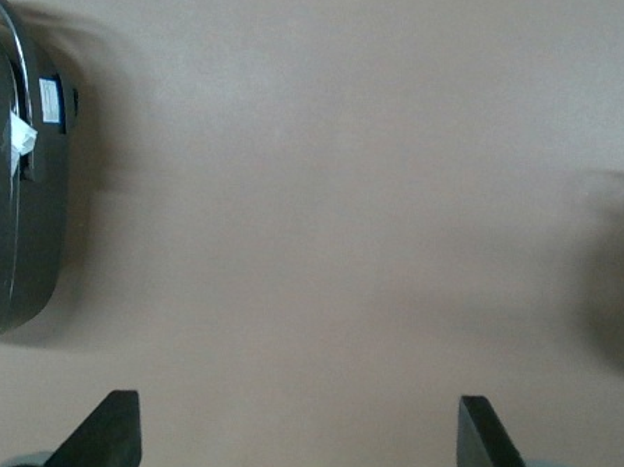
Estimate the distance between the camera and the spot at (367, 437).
Maybe 703 mm.
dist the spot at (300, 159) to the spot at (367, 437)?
Looks like 367 mm.
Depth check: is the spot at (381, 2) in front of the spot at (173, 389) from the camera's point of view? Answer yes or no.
yes
